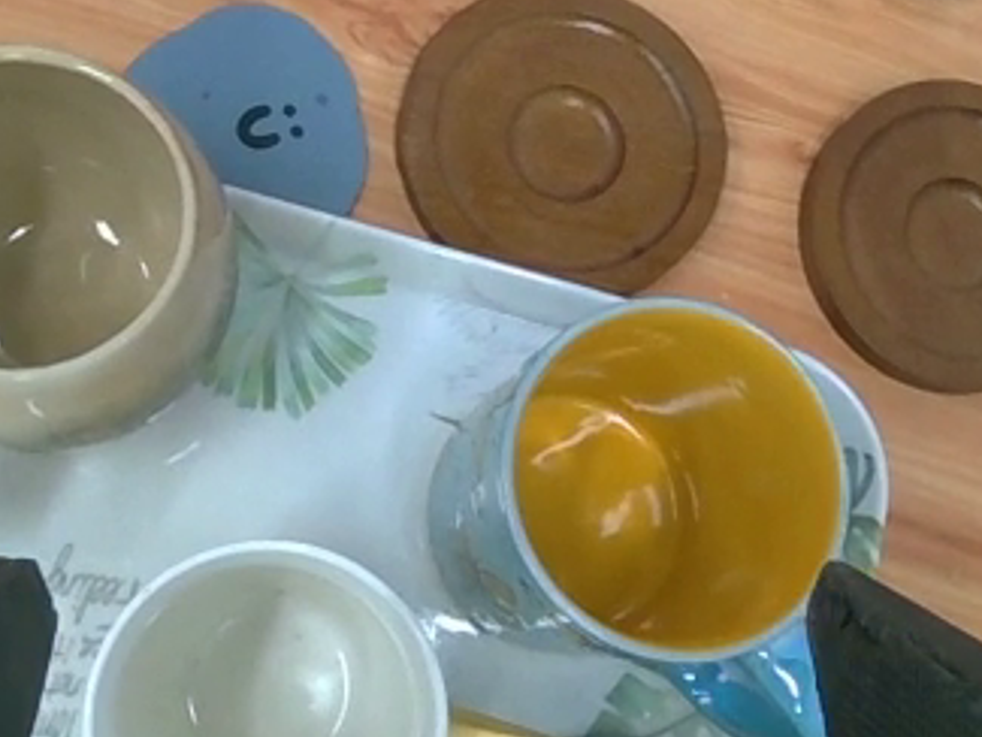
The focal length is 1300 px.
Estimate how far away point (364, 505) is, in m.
0.404
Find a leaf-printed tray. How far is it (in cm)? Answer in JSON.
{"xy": [385, 324], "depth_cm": 41.4}
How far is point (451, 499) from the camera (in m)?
0.352
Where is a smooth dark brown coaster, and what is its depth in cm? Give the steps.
Pixel: (560, 122)
Opposite edges: (406, 85), (723, 173)
Apparent size = sqrt((723 - 406)^2 + (173 - 85)^2) = 329 px
Actual size ≈ 10.9 cm
Depth = focal length * actual size / apparent size = 1300 * 10.9 / 329 = 43.1 cm
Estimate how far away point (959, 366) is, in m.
0.440
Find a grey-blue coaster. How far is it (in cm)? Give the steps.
Pixel: (249, 77)
Opposite edges: (195, 22), (355, 199)
Apparent size = sqrt((355 - 195)^2 + (199 - 22)^2) = 239 px
Actual size ≈ 7.8 cm
Depth = focal length * actual size / apparent size = 1300 * 7.8 / 239 = 42.4 cm
